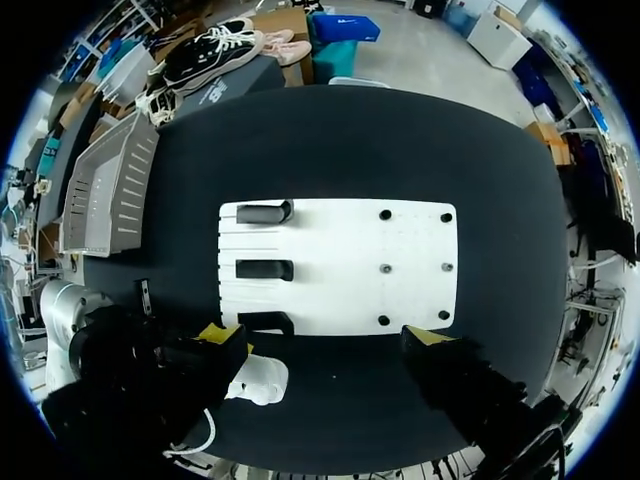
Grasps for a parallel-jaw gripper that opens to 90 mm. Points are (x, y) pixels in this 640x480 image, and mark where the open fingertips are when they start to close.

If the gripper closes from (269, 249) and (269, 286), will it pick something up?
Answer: Yes

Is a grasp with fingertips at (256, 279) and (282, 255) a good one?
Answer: No

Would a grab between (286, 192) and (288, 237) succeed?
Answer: Yes

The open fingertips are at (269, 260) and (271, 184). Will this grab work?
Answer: No

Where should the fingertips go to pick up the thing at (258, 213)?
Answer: [[269, 234], [270, 197]]

